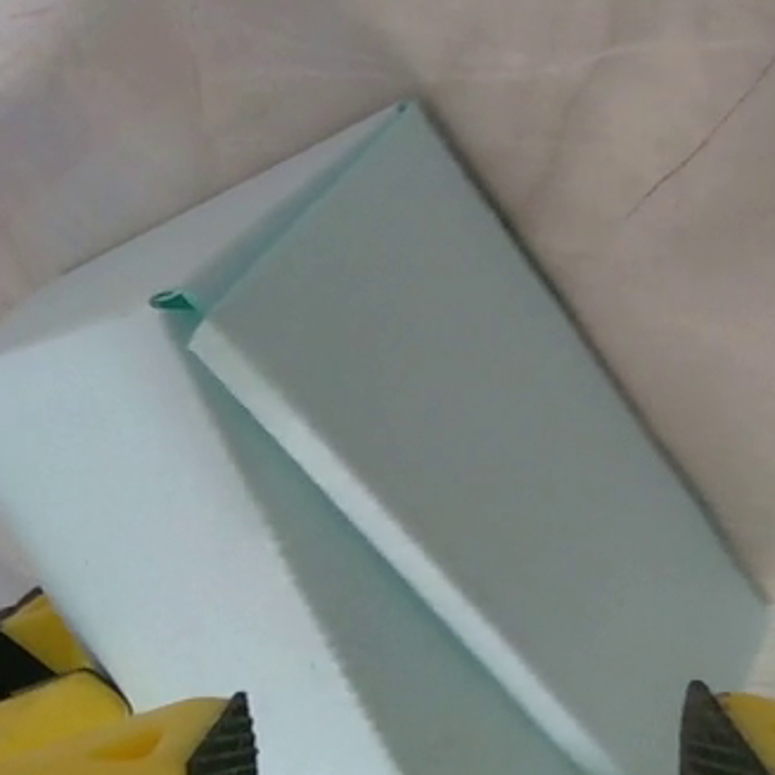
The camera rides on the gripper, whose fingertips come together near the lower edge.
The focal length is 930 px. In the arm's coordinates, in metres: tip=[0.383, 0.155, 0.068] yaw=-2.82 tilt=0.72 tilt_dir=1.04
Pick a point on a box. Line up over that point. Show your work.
Box: at (415, 484)
Where the gripper would land: (702, 373)
Error right in the image ≈ -0.020 m
Error up in the image ≈ 0.003 m
Image right, in the arm's axes = (cos(yaw), sin(yaw)) = (cos(-2.82), sin(-2.82)) = (-0.949, -0.316)
Image up, in the arm's axes = (-sin(yaw), cos(yaw)) = (0.316, -0.949)
Move = error right × image right + error up × image up = -0.020 × (-0.949, -0.316) + 0.003 × (0.316, -0.949) = (0.020, 0.003) m
New position = tip + move = (0.383, 0.155) + (0.020, 0.003) = (0.403, 0.158) m
Length of the move = √(0.020² + 0.003²) = 0.02022 m
Lined up before moving (within 0.02 m)? 0.02022 ≥ 0.02, so no
